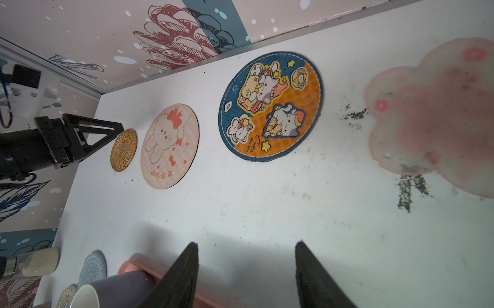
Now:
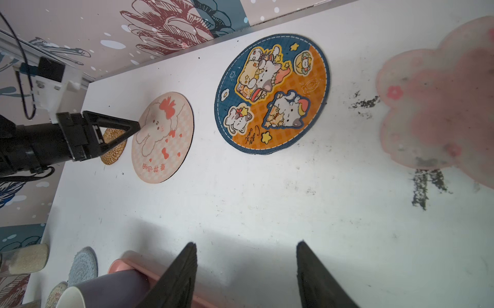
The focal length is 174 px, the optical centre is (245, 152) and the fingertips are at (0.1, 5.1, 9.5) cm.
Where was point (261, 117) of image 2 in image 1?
[261, 127]
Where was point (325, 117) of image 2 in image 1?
[319, 128]
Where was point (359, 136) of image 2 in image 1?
[349, 144]
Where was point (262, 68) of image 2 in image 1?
[262, 82]
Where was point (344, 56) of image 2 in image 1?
[336, 72]
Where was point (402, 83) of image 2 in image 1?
[388, 96]
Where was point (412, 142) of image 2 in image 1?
[397, 150]
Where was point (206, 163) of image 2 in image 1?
[211, 169]
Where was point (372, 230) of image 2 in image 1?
[363, 232]
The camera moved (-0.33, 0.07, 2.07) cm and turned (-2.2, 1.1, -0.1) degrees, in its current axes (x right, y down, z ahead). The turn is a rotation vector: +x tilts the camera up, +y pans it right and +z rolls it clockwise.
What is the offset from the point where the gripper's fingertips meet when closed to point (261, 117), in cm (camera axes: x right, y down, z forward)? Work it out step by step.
In image 1: (261, 127)
Lens distortion: small
Corrected for the turn = (261, 127) rotated by (2.2, -1.1, 0.1) degrees = (258, 120)
Disparity in x = 258 - 261 = -3 px, too small to triangulate
Depth by eye ≈ 25.7 cm
Right of the camera ≈ 2.4 cm
Down from the camera ≈ -4.9 cm
Offset = (right, down, depth) - fingertips = (2.4, -4.9, 25.7) - (0.1, 5.1, 9.5) = (2.3, -10.0, 16.2) cm
Would the fingertips close on that exact spot? no
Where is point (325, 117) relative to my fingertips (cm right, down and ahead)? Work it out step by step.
In image 1: (319, 128)
Lens distortion: small
Corrected for the turn = (319, 128) rotated by (2.2, -1.1, 0.1) degrees = (316, 121)
Disparity in x = 316 - 325 = -9 px, too small to triangulate
Depth by eye ≈ 21.8 cm
Right of the camera ≈ 10.0 cm
Down from the camera ≈ -4.1 cm
Offset = (right, down, depth) - fingertips = (10.0, -4.1, 21.8) - (0.1, 5.1, 9.5) = (9.9, -9.2, 12.3) cm
Would the fingertips close on that exact spot? no
